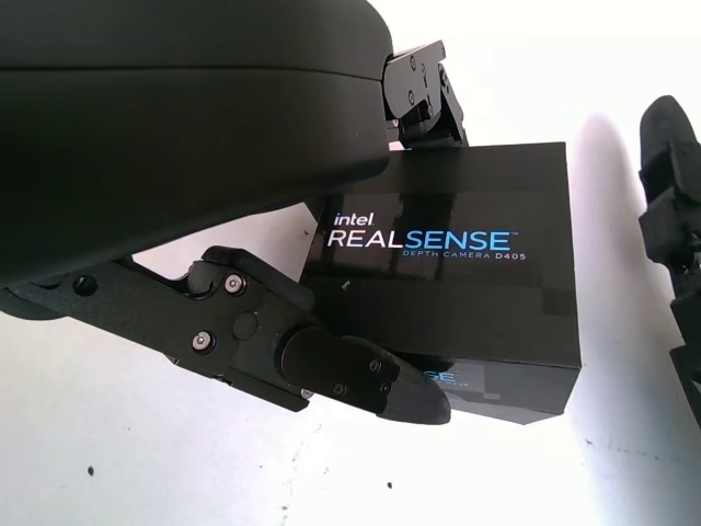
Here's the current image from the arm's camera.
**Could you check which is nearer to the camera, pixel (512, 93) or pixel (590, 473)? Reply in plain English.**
Pixel (590, 473).

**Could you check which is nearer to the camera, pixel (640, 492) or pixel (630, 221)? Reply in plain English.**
Pixel (640, 492).

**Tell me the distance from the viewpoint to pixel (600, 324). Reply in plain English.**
20.4 cm, roughly.

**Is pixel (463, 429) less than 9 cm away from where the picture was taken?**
No.

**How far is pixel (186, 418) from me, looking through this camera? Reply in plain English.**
The camera is 20.0 cm from pixel (186, 418).

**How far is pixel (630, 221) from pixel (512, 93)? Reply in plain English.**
Straight line: 9.6 cm.

